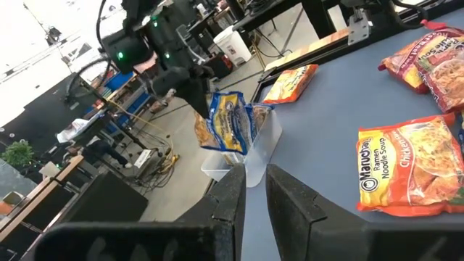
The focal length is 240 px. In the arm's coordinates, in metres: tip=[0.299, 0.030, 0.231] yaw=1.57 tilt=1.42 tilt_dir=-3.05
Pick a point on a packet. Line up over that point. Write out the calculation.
Packet: at (409, 156)
Going straight down, the gripper lands: below the picture
Gap right in the picture ≈ 0.117 m
Gap up in the picture ≈ 0.145 m
Picture right, in the arm's axes = (cos(yaw), sin(yaw)) = (cos(1.57), sin(1.57)) = (0.001, 1.000)
Picture up, in the arm's axes = (-sin(yaw), cos(yaw)) = (-1.000, 0.001)
Move = gap right · picture right + gap up · picture up = 0.117 · (0.001, 1.000) + 0.145 · (-1.000, 0.001) = (-0.145, 0.117) m
Target = tip + move = (0.299, 0.030) + (-0.145, 0.117) = (0.154, 0.147) m
Length of the move = √((-0.145)² + 0.117²) = 0.186 m
Lined up already (within 0.02 m)? 0.186 ≥ 0.02, so no
